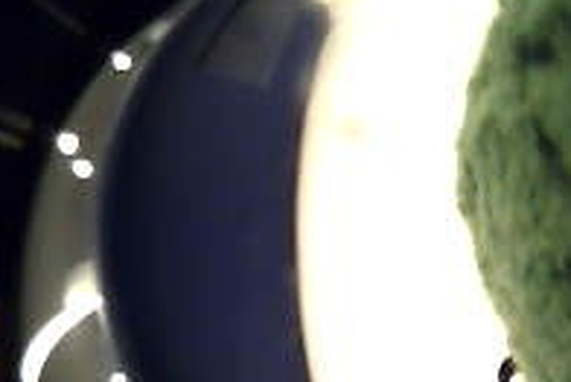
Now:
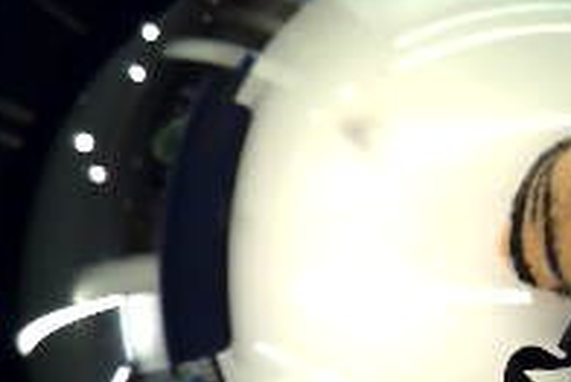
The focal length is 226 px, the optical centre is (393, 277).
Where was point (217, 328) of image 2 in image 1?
out of view
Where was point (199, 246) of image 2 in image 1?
[277, 356]
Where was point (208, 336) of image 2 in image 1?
out of view
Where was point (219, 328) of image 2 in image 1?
out of view
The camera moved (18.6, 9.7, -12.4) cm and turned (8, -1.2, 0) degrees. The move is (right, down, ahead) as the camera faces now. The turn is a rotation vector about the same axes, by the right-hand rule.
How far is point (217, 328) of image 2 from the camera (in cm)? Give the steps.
Match in image 1: out of view, so can't triangulate
Depth by eye ≈ 26.2 cm
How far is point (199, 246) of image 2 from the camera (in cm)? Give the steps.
Match in image 1: (277, 356)
Lens distortion: too large to triangulate
Depth by eye ≈ 22.8 cm
